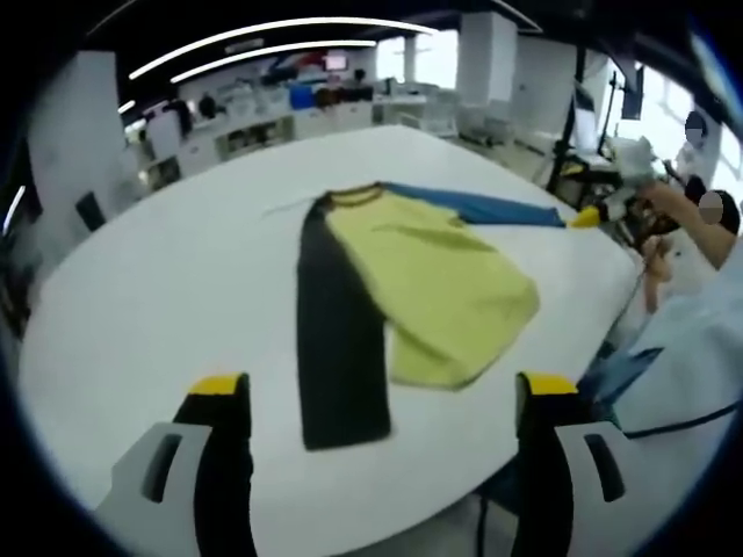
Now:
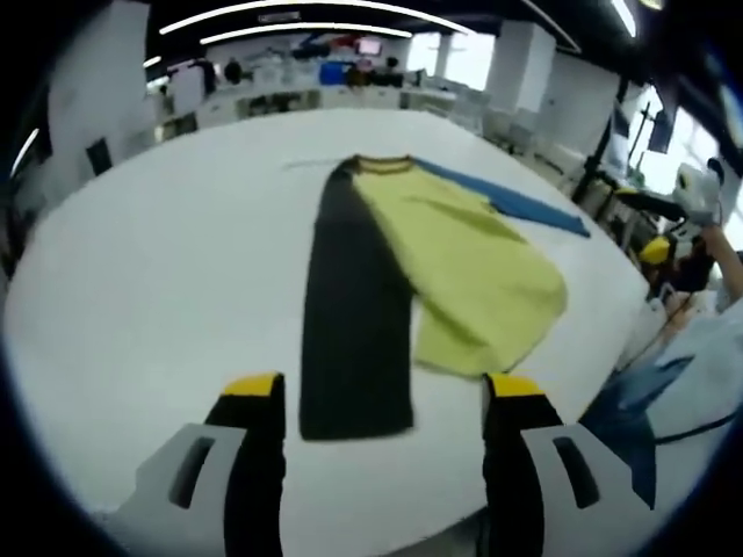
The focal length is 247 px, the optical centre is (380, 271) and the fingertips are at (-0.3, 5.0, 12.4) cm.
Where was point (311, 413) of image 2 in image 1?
[309, 429]
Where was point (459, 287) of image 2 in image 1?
[426, 308]
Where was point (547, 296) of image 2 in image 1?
[516, 301]
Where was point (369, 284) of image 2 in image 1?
[346, 317]
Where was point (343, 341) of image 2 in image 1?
[328, 369]
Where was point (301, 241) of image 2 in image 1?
[285, 288]
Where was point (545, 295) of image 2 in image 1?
[513, 300]
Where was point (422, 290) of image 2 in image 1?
[391, 316]
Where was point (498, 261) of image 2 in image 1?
[465, 276]
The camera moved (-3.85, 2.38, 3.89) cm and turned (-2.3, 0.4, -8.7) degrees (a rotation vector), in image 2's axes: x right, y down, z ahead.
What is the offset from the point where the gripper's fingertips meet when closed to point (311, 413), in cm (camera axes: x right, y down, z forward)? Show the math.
Match in image 1: (309, 429)
Lens distortion: too large to triangulate
Depth by eye ≈ 16.3 cm
Right of the camera ≈ -5.4 cm
Down from the camera ≈ 10.9 cm
From the fingertips = (right, down, depth) - fingertips = (-5.4, 10.9, 16.3) - (-0.3, 5.0, 12.4) = (-5.1, 5.9, 3.9) cm
Between the fingers? no
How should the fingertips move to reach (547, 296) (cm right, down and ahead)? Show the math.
Match in image 1: (516, 301)
Lens distortion: too large to triangulate
Depth by eye ≈ 26.0 cm
Right of the camera ≈ 21.0 cm
Down from the camera ≈ 3.1 cm
From the fingertips = (right, down, depth) - fingertips = (21.0, 3.1, 26.0) - (-0.3, 5.0, 12.4) = (21.3, -1.9, 13.6) cm
Between the fingers? no
